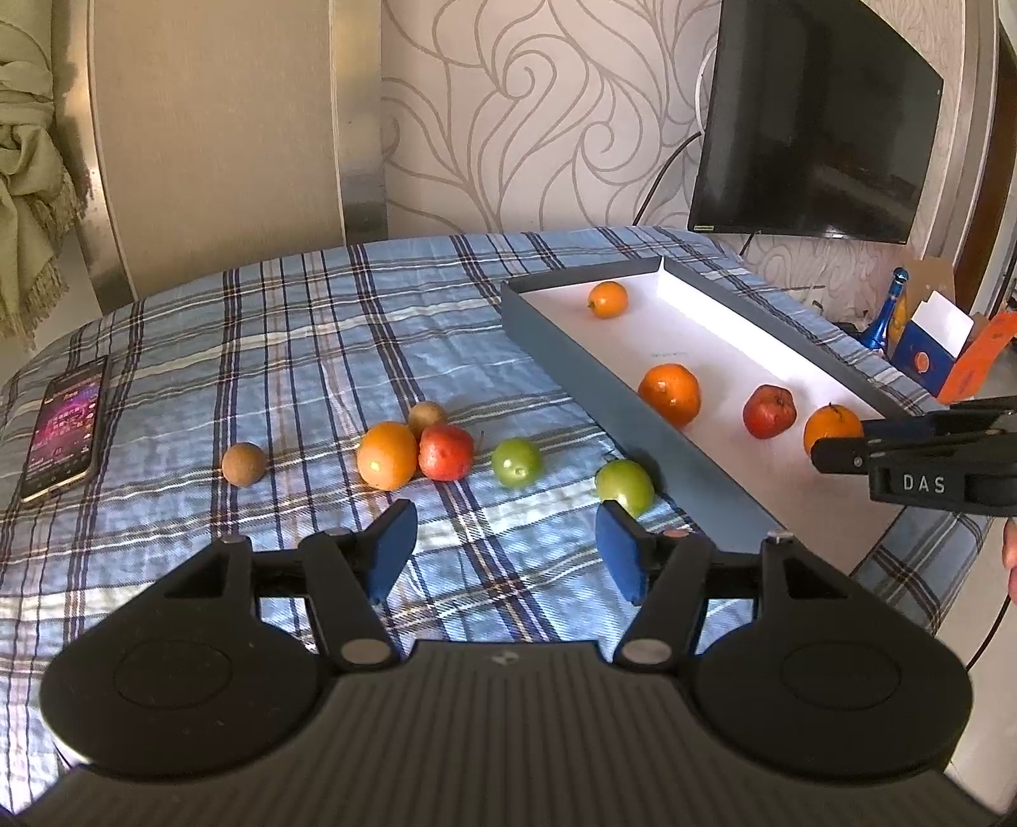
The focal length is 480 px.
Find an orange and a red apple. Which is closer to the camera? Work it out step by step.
Orange: pixel (386, 455), depth ≈ 23.2 cm
Red apple: pixel (768, 415), depth ≈ 25.6 cm
Compare the depths: 23.2 < 25.6
Answer: orange
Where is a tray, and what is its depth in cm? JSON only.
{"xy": [722, 340], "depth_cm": 37.4}
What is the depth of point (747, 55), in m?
0.493
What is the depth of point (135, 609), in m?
0.057
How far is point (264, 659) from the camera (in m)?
0.054
